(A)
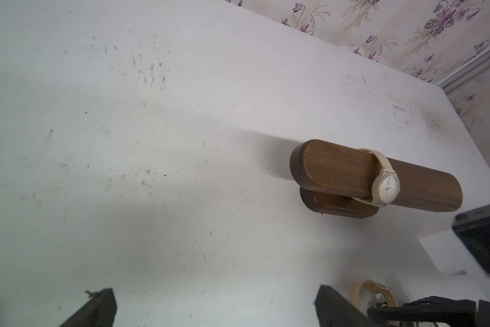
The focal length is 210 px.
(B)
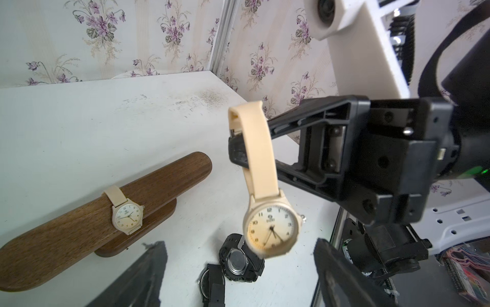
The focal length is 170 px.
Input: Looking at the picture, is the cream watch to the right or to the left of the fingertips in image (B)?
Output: Left
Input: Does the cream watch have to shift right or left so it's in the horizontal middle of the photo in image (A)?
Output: Left
